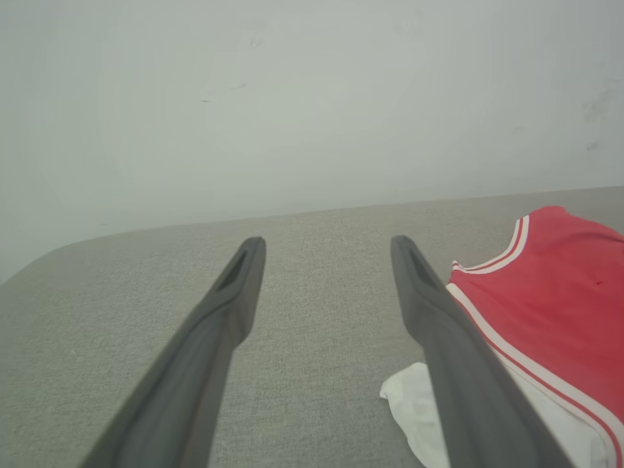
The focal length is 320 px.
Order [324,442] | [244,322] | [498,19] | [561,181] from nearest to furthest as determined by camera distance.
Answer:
[244,322]
[324,442]
[498,19]
[561,181]

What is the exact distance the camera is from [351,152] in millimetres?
652

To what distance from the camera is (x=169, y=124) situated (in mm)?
611

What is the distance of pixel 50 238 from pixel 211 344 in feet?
2.766

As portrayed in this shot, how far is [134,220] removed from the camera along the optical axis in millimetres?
702

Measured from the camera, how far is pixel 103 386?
9.90 inches

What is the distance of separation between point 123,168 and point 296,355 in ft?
1.899

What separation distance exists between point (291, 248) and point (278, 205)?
31.7 centimetres

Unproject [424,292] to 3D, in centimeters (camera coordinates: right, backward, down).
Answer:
(2.8, -7.7, 1.5)

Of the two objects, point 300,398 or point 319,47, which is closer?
point 300,398

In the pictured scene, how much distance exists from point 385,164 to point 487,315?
46.7 cm

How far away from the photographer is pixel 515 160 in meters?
0.676

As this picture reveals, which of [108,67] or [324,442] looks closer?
[324,442]

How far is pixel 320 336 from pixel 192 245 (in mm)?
244

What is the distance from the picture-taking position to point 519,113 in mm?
626

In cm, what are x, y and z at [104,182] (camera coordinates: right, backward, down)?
(-41.7, -66.0, -10.3)

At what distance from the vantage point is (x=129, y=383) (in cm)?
25.1

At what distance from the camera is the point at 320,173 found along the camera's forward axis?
669mm

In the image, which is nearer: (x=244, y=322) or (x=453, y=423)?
(x=453, y=423)

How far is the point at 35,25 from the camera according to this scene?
0.524 metres

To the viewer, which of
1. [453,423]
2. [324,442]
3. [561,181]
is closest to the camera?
[453,423]

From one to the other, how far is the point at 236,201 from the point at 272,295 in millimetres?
413

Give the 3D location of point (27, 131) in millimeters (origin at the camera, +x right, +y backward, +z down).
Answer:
(-532, -604, -191)
